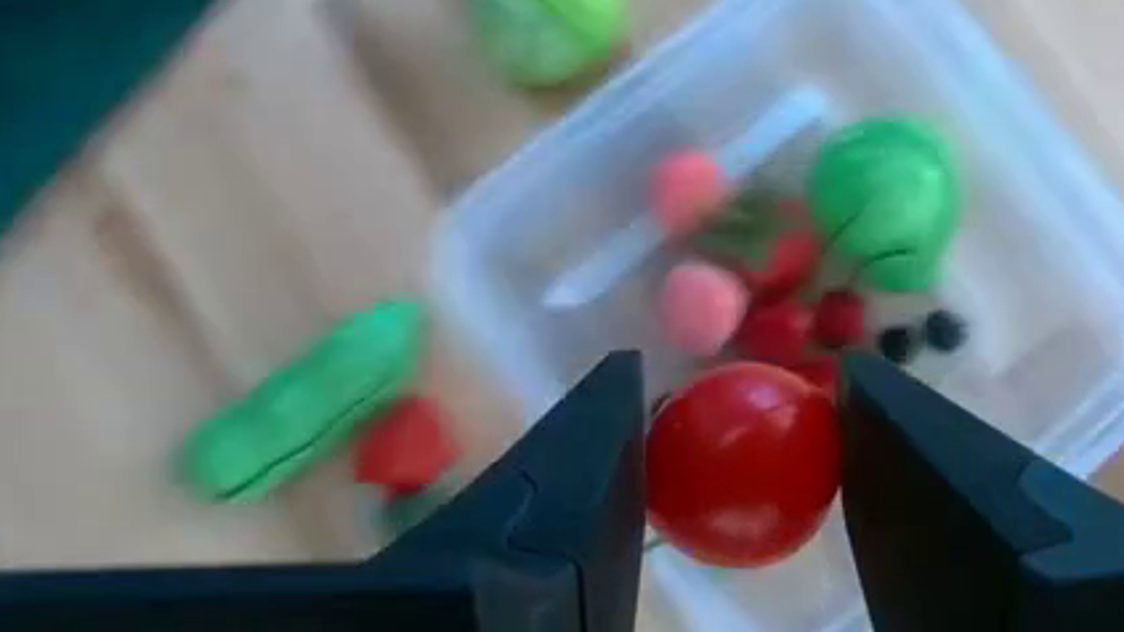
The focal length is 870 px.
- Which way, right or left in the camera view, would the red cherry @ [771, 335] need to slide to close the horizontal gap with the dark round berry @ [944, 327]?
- Right.
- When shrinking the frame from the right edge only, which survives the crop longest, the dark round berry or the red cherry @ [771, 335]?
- The red cherry.
